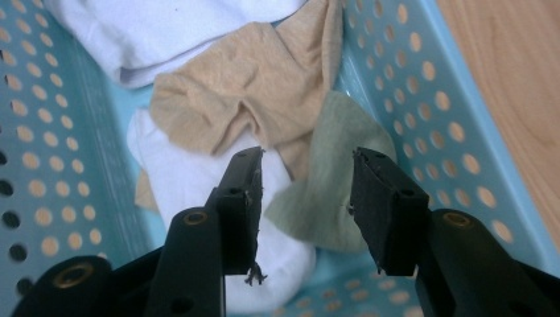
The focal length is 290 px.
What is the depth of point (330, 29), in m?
0.176
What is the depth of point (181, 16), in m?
0.199
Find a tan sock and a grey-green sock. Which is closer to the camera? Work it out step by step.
Tan sock: pixel (245, 85), depth ≈ 18.4 cm
Grey-green sock: pixel (329, 178), depth ≈ 14.8 cm
Compare the depths: 14.8 < 18.4
Closer: grey-green sock
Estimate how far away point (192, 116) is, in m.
0.176
